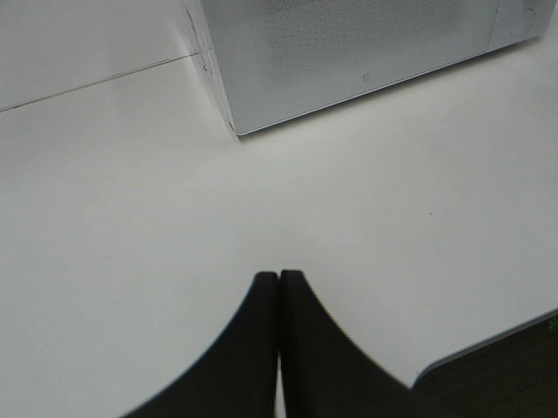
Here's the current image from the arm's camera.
Operator: Calculate the distance from the surface at 296,380 to the surface at 425,69. A rough figure will do.
Robot: The segment joining the surface at 296,380 and the surface at 425,69 has a length of 54 centimetres.
Operator: Which of the two, the surface at 186,261 or the surface at 425,69, is further from the camera?
Robot: Of the surface at 186,261 and the surface at 425,69, the more remote from the camera is the surface at 425,69.
Operator: How much is the distance from the surface at 80,363 to the surface at 156,176? A rough figure will do.
Robot: The vector from the surface at 80,363 to the surface at 156,176 has a length of 22 centimetres.
Operator: distance camera the surface at 80,363
A rough figure will do.
Robot: The picture puts the surface at 80,363 at a depth of 37 centimetres.
Operator: what is distance between the surface at 400,28 and the surface at 451,340
A rough figure will do.
Robot: Taking depth into account, the surface at 400,28 and the surface at 451,340 are 34 centimetres apart.
Operator: What's the depth of the surface at 296,380 in this frame? A rough figure will do.
Robot: By my estimate, the surface at 296,380 is 7 centimetres from the camera.
Operator: Check whether the distance from the camera to the surface at 400,28 is below 100 centimetres. True or false?
Robot: True
